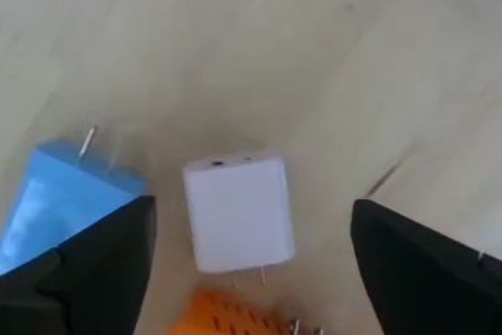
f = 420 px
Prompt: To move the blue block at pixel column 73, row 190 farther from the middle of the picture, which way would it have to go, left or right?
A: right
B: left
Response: B

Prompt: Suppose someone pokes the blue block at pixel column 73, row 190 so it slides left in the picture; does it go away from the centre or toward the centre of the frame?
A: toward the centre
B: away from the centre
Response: B

